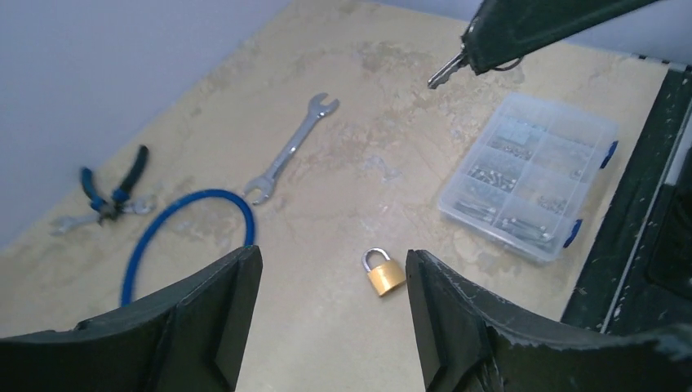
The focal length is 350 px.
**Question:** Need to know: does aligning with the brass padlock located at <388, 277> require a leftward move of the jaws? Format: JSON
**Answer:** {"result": false}

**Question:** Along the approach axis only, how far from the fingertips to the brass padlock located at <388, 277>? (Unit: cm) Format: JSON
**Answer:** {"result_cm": 11.4}

